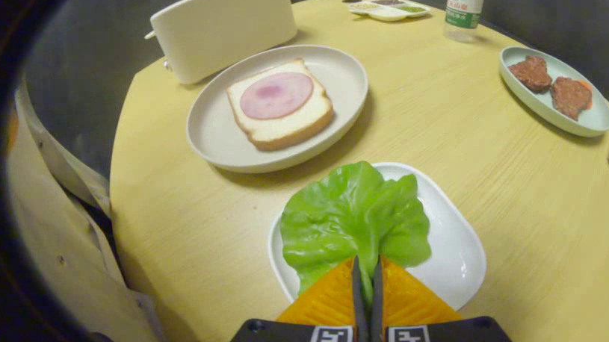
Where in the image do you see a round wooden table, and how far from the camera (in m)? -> <455, 112>, 0.236m
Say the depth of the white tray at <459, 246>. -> The camera is 0.155m from the white tray at <459, 246>.
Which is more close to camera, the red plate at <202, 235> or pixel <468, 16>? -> There isn't a red plate in this view.
